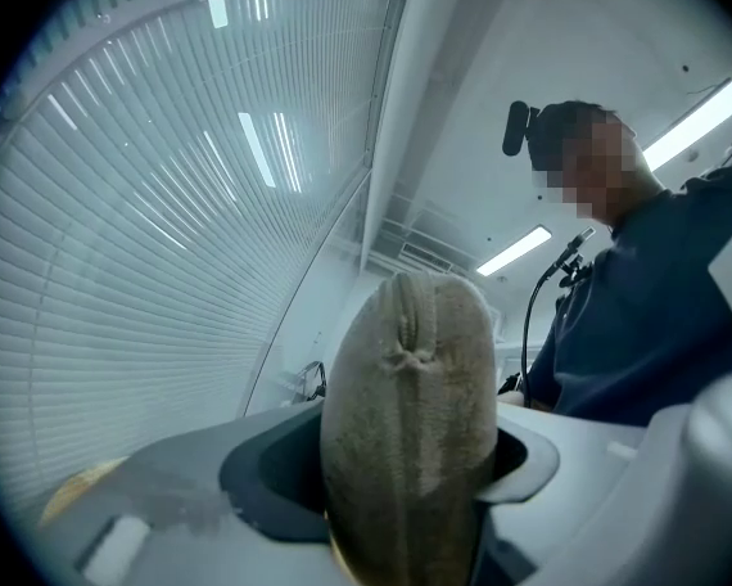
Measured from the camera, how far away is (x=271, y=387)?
3.953ft

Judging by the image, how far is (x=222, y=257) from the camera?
47.0cm

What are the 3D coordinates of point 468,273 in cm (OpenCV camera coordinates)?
(191.9, -39.2, 336.7)

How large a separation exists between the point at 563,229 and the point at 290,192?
3.105 metres

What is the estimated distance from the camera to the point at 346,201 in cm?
121.0

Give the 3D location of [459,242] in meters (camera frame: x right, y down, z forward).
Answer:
(1.573, -0.885, 3.043)

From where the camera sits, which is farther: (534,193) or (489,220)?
(489,220)

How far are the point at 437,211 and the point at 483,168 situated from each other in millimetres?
962

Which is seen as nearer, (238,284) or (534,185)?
(238,284)

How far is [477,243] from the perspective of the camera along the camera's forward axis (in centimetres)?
286.3

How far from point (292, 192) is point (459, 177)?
2218 mm

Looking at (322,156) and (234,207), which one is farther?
(322,156)

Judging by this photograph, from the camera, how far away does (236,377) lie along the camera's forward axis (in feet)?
2.386

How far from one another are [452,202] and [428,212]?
0.444 metres

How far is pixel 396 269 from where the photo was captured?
3334 mm

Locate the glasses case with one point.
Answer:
[407,458]

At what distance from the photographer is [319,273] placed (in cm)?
133.5

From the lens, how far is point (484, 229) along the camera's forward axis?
100.03 inches
